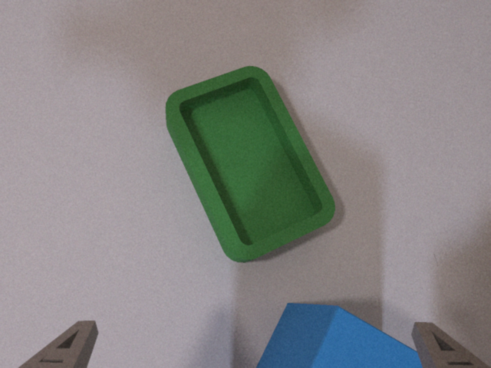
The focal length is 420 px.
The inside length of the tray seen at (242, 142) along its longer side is 78 millimeters.
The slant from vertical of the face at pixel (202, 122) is 90 degrees.
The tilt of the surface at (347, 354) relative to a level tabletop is 0 degrees.
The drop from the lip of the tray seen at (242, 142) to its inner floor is 13 millimeters.
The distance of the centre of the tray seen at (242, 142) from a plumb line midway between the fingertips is 76 millimeters.
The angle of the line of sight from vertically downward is 18 degrees.
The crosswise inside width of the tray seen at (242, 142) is 45 millimeters.
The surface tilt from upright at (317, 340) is 1 degree.
